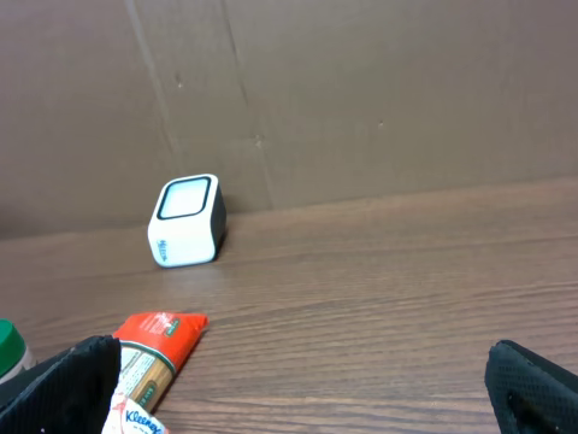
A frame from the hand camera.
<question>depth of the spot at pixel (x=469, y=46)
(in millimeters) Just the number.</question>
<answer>508</answer>
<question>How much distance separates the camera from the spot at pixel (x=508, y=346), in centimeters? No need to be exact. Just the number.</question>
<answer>9</answer>
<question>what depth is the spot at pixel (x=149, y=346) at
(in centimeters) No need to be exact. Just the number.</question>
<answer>35</answer>
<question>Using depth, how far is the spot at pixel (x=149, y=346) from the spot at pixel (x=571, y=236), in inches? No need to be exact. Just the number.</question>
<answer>18</answer>
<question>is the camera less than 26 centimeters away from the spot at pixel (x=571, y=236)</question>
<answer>no</answer>
